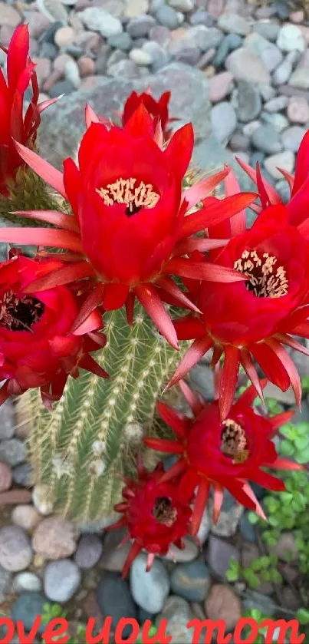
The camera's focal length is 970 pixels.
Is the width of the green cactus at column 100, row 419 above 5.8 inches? No
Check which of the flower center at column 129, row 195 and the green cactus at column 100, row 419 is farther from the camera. I'd go with the green cactus.
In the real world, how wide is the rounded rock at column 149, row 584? Looks like 1.0 inches.
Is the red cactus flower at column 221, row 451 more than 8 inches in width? No
